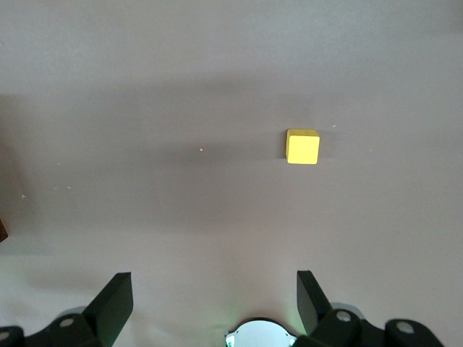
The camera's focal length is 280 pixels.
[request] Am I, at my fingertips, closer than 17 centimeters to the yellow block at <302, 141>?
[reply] No.
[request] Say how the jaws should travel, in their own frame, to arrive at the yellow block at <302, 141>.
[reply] Right: 12.9 centimeters; up: 8.0 centimeters; forward: 31.1 centimeters.
